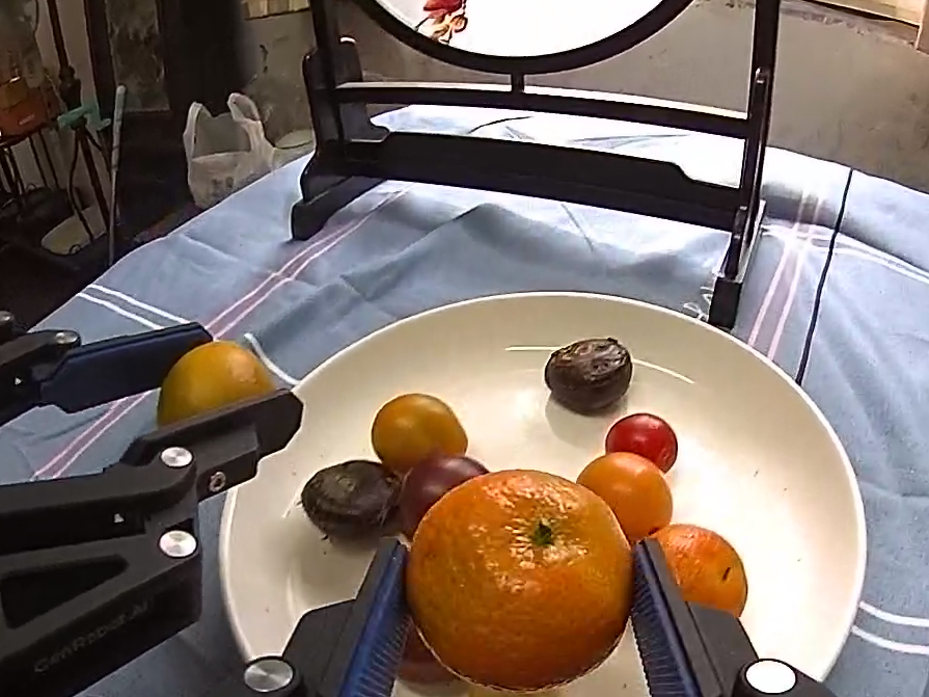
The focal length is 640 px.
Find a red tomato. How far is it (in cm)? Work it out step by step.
Location: (641, 433)
Endpoints: (610, 427), (677, 449)
Apparent span = √((677 - 610)² + (449 - 427)²) = 71 px
Physical span ≈ 3.0 cm
Distance = focal length · physical span / apparent span = 640 · 3.0 / 71 = 27.0 cm
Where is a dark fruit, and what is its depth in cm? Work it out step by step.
Location: (590, 373)
Endpoints: (545, 376), (631, 376)
Apparent span = 631 - 545 = 86 px
Physical span ≈ 4.1 cm
Distance = focal length · physical span / apparent span = 640 · 4.1 / 86 = 30.5 cm
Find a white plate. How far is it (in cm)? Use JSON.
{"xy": [763, 472], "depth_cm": 27.0}
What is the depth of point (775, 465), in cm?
26.8
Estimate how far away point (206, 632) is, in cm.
22.6
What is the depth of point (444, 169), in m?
0.48
